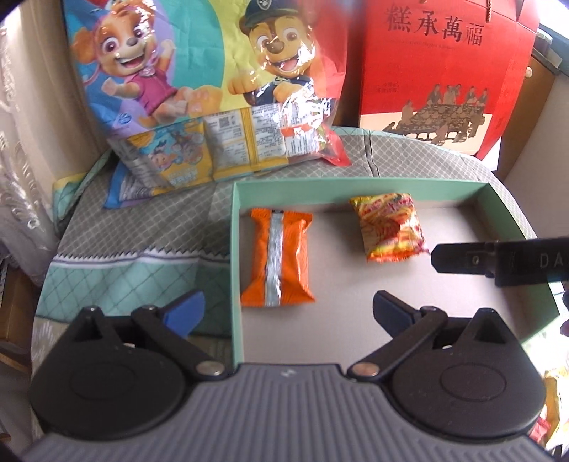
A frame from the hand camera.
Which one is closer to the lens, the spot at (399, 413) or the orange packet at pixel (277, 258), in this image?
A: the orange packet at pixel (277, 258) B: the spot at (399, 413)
B
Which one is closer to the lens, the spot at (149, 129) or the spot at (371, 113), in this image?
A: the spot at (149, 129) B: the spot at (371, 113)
A
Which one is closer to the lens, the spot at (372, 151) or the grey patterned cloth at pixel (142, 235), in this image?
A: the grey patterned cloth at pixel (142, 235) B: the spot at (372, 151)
A
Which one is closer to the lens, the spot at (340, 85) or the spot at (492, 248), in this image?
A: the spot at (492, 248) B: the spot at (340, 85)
A
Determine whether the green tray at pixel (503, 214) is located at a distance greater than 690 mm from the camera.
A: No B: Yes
A
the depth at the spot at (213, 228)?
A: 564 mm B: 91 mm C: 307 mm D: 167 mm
C
